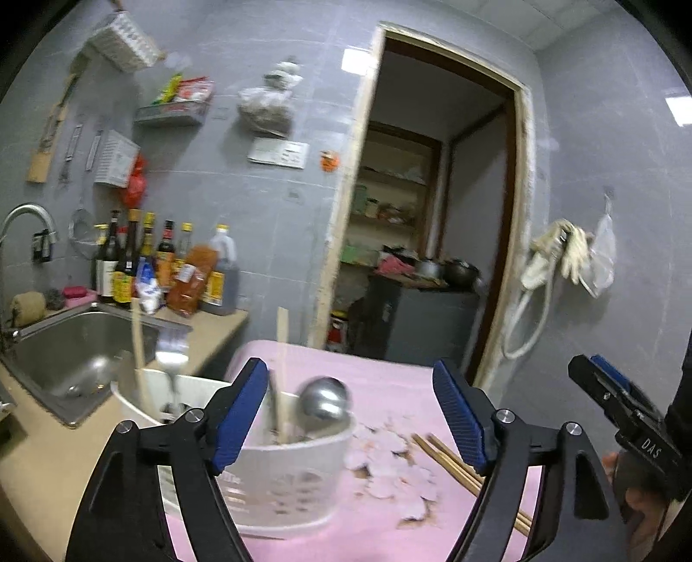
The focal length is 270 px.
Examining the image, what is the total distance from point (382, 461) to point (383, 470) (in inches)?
0.70

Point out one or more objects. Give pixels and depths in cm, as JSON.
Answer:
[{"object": "white caddy", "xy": [281, 471], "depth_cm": 13.8}, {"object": "pink counter", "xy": [389, 381], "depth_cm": 50.5}]

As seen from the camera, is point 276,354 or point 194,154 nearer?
point 276,354

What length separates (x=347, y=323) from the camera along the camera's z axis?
1.902m

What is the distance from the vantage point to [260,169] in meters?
0.722

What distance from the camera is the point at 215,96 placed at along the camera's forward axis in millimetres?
648

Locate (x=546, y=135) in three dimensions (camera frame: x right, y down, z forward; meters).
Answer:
(0.901, -0.711, 0.788)

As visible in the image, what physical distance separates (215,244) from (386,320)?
2.946 feet

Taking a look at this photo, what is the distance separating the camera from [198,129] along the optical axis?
2.179ft

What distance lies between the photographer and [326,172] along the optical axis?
0.755 meters

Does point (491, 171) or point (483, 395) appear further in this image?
point (491, 171)

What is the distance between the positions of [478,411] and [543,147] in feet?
4.240

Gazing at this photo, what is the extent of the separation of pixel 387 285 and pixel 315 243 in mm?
682

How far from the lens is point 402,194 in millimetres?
2120

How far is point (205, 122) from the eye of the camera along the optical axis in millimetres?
664

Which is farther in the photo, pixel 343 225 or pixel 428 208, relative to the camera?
pixel 428 208

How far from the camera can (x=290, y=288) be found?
803 mm

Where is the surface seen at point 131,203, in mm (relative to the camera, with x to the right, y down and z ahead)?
(-705, -288, 614)
